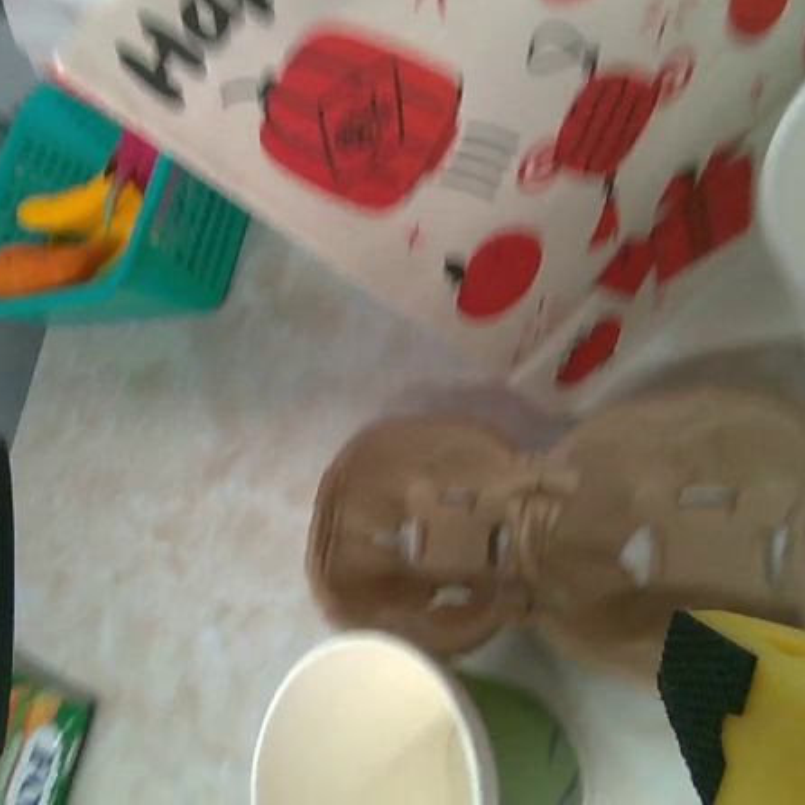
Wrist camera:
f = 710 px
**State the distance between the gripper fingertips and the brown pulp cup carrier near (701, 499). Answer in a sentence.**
The brown pulp cup carrier near (701, 499) lies roughly 237mm from the fingertips.

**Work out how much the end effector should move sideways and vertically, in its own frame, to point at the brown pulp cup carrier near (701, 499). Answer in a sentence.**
The sideways and vertical offset from the gripper's axis to the brown pulp cup carrier near (701, 499) is 151mm to the right and 90mm down.

